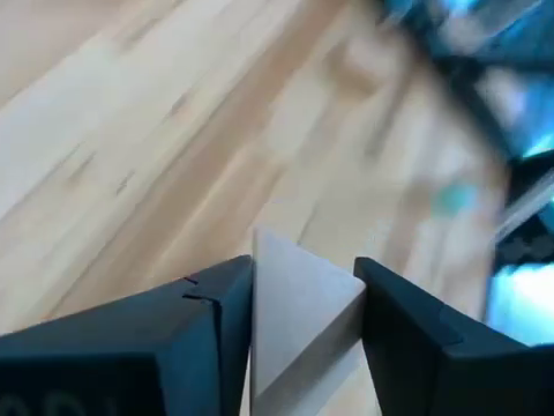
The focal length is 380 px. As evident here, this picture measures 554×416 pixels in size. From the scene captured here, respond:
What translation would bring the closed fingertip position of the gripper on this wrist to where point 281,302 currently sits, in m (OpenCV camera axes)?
(-0.006, 0.002, -0.020)

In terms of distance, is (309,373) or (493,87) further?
(493,87)

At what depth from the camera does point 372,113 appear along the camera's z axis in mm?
420

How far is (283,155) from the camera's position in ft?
1.099

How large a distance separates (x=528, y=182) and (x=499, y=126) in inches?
3.62

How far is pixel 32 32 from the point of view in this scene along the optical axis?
236 millimetres

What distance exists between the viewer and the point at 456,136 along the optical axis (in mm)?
517

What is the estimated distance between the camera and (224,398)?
0.069m

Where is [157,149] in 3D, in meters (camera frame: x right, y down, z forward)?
(-0.087, -0.042, 0.269)

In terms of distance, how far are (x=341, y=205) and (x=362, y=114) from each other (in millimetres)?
113

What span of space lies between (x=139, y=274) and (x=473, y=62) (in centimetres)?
50.8

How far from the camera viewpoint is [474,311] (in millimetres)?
461

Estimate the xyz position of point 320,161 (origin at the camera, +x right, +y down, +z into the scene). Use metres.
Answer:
(0.041, -0.044, 0.359)

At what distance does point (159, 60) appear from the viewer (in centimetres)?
28.4

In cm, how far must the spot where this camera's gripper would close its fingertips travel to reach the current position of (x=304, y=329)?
2.6

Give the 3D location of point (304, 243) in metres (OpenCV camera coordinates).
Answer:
(0.023, 0.031, 0.328)

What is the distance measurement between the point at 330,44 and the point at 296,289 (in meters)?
0.370

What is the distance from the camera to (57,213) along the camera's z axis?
0.224 m

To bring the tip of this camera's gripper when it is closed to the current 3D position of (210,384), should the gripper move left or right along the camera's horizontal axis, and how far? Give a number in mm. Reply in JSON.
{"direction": "left", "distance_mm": 18}

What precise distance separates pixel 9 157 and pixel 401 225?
0.355 m

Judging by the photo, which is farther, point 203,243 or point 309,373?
point 203,243

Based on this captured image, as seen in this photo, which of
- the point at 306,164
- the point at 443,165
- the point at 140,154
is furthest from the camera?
the point at 443,165

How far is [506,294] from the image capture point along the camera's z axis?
0.510 meters

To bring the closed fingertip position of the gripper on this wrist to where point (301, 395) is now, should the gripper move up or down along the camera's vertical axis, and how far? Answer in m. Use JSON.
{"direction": "down", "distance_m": 0.023}

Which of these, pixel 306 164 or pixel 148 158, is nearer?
pixel 148 158

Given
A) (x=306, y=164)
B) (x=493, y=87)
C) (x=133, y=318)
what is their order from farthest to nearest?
1. (x=493, y=87)
2. (x=306, y=164)
3. (x=133, y=318)
